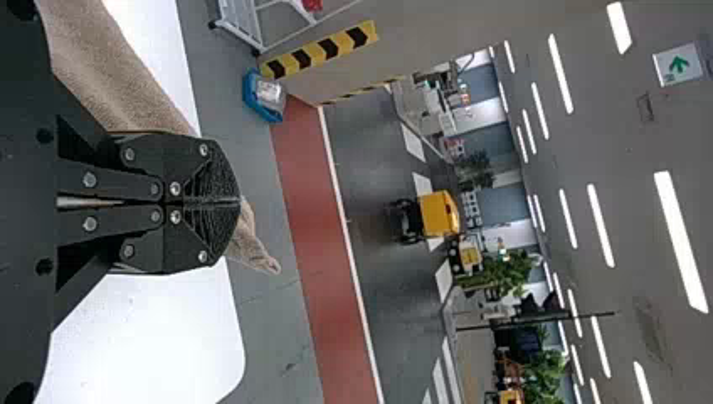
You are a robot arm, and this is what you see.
<question>is the point at (x=670, y=113) more distant from the lens than the point at (x=580, y=310)
Return JSON.</question>
<answer>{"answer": false}</answer>
<question>is the point at (x=306, y=219) more distant from the lens than the point at (x=579, y=157)
Return JSON.</question>
<answer>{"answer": false}</answer>
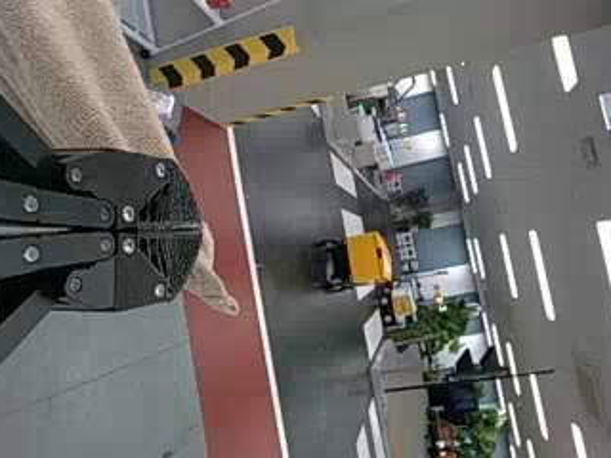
<question>is the point at (x=606, y=346) more distant from the lens than the point at (x=319, y=42)
Return JSON.</question>
<answer>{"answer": true}</answer>
<question>is the point at (x=107, y=430) more distant from the lens than the point at (x=348, y=315)
Return JSON.</question>
<answer>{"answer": false}</answer>
